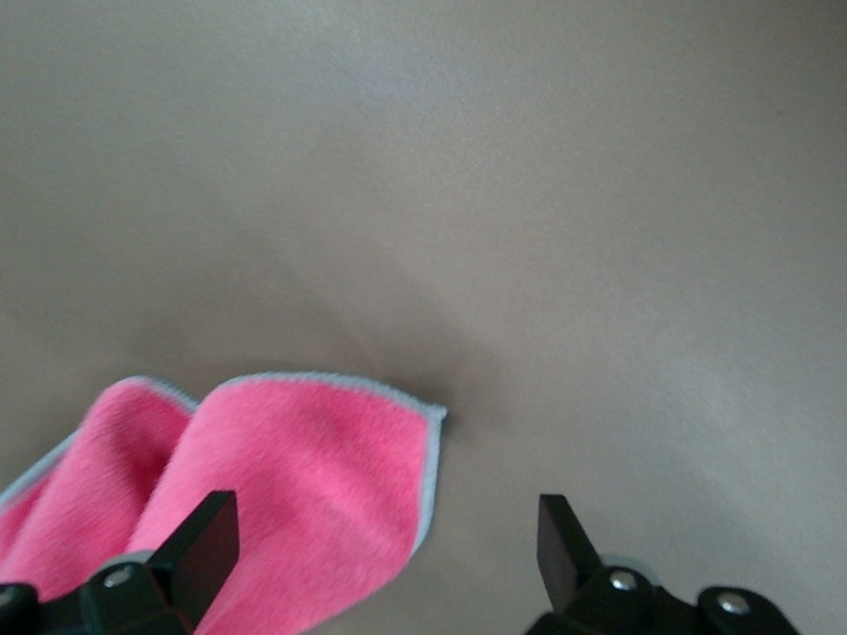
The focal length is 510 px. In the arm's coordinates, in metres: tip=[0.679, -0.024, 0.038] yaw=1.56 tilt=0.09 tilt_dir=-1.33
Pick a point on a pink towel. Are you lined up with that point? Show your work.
Pink towel: pixel (327, 457)
Spot straight below the gripper: (405, 460)
Offset right in the image ~ -0.029 m
Offset up in the image ~ 0.005 m
Image right, in the arm's axes = (cos(yaw), sin(yaw)) = (cos(1.56), sin(1.56)) = (0.011, 1.000)
Image up, in the arm's axes = (-sin(yaw), cos(yaw)) = (-1.000, 0.011)
Move = offset right * image right + offset up * image up = -0.029 * (0.011, 1.000) + 0.005 * (-1.000, 0.011) = (-0.005, -0.029) m
Goal = tip + move = (0.679, -0.024) + (-0.005, -0.029) = (0.674, -0.053) m
Distance to move = sqrt((-0.005)**2 + (-0.029)**2) = 0.029 m
Lined up (within 0.02 m)? 0.029 >= 0.02, so no
